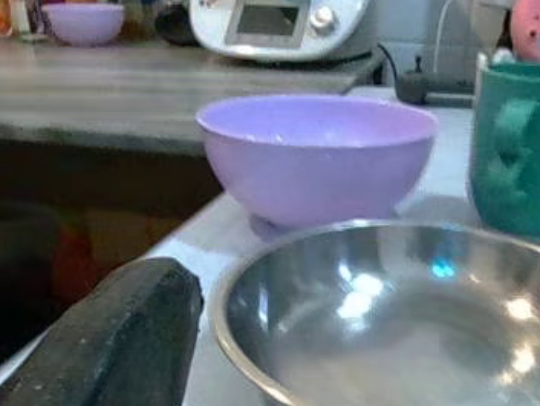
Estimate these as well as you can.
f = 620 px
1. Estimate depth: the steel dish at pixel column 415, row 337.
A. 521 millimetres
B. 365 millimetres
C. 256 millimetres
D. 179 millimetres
C.
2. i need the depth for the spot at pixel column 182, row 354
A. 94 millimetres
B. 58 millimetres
A.
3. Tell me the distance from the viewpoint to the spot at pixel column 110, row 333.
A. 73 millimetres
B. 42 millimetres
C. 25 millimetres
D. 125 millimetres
A.
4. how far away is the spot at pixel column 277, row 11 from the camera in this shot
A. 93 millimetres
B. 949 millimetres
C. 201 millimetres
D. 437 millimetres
B.
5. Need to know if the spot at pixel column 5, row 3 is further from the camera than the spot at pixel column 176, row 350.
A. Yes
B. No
A.
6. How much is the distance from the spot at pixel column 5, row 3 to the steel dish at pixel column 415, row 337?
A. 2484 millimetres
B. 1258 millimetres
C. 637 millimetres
B.
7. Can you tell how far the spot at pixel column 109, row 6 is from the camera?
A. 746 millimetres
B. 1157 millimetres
B.
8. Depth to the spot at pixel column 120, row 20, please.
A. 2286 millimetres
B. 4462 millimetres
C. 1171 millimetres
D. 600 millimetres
C.
